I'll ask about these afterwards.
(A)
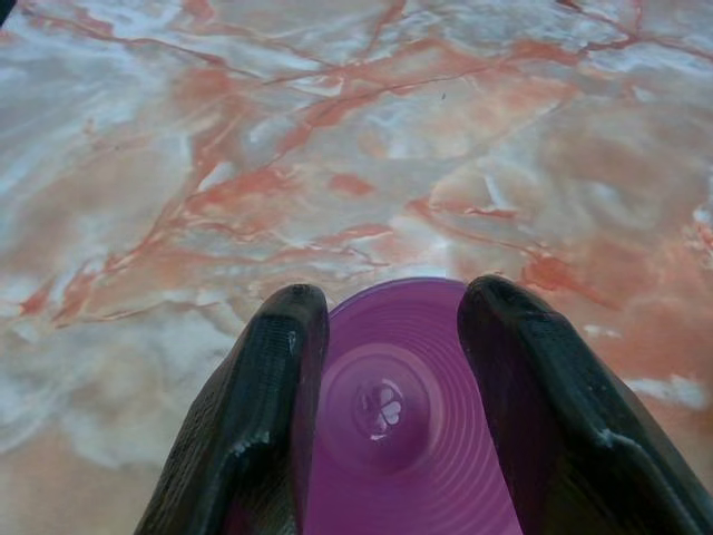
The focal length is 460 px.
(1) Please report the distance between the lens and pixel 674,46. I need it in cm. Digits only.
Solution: 40.9
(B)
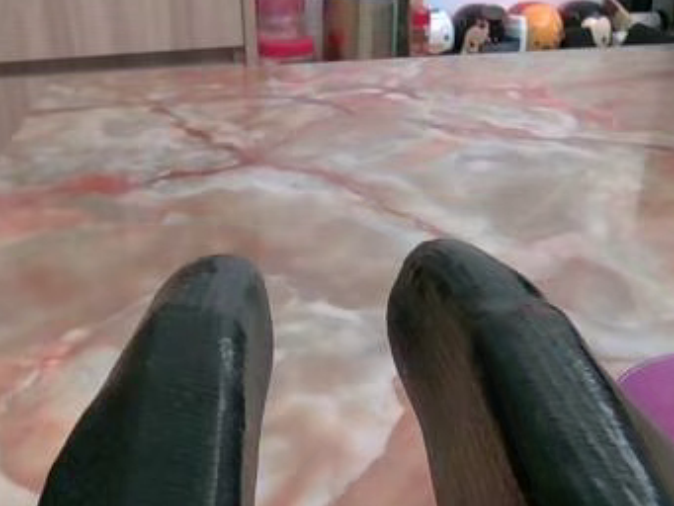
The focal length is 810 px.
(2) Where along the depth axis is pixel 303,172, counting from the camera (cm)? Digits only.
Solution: 56.9
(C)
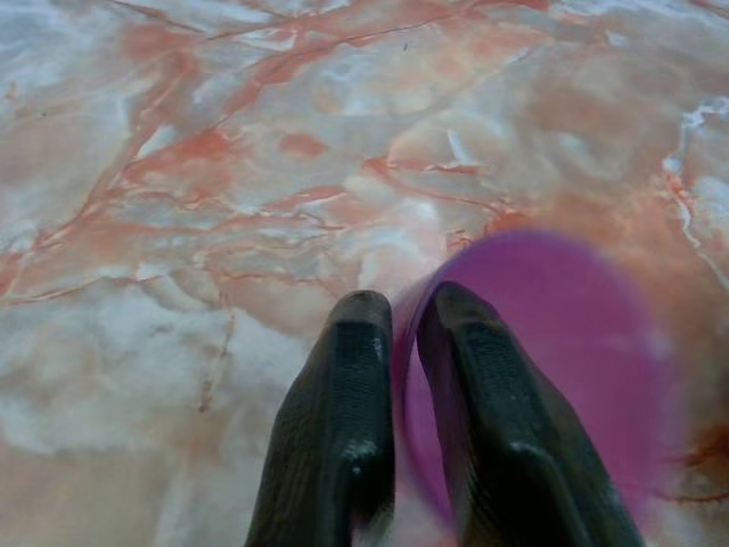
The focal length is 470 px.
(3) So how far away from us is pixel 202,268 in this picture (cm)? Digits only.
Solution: 20.6
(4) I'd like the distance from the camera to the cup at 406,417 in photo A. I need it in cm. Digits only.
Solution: 15.8
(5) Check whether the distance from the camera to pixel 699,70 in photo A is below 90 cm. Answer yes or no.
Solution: yes
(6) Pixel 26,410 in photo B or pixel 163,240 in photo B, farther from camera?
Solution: pixel 163,240 in photo B
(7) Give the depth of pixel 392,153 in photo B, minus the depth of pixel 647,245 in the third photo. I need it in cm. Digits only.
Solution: 37.9
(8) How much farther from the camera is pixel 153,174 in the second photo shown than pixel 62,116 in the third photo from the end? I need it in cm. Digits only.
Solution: 27.9
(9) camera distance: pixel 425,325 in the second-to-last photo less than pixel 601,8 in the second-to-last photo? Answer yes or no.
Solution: yes
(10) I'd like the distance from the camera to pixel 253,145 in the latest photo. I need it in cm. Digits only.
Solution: 25.1
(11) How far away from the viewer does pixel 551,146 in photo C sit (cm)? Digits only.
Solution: 26.7
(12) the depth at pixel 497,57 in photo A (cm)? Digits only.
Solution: 37.2
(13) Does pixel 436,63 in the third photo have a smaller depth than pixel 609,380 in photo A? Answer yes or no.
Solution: no
